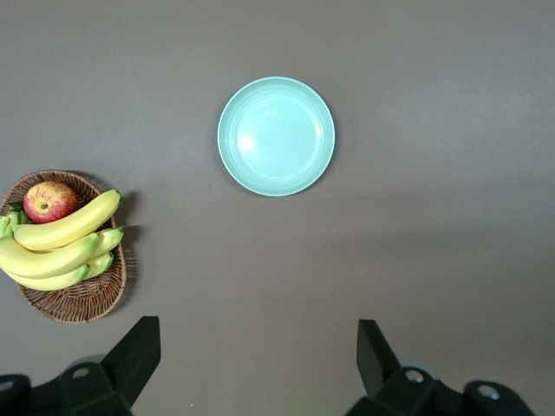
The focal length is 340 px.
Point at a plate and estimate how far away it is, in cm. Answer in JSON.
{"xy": [276, 130], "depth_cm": 58.5}
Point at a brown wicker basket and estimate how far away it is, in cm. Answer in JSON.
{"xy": [80, 303], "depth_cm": 61.7}
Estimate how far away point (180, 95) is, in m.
0.58
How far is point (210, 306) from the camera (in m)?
0.63
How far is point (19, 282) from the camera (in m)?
0.54
